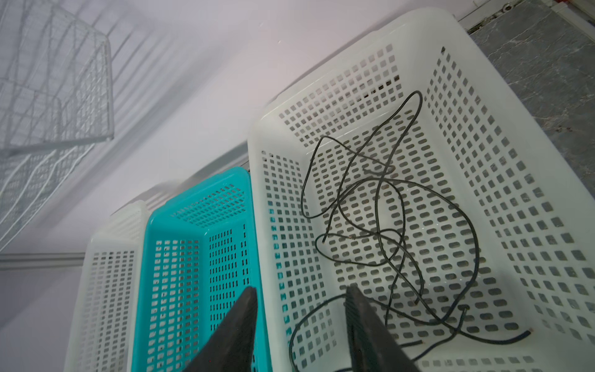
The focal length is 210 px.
**what in-plane offset gets the end effector aligned with the white basket near x=476, y=149 in the wrist cam view
Report lengths in millimeters. A rough figure will do.**
176 millimeters to the right / 19 millimeters up

**From the tips of the fingers, how far is it to the teal basket near x=201, y=250? Report lengths in millimeters. A rough figure will do.**
412 millimeters

**Tell me whether the jaws would still fall short of the white basket near x=476, y=149 once pushed 300 millimeters along their axis. (yes/no)**
No

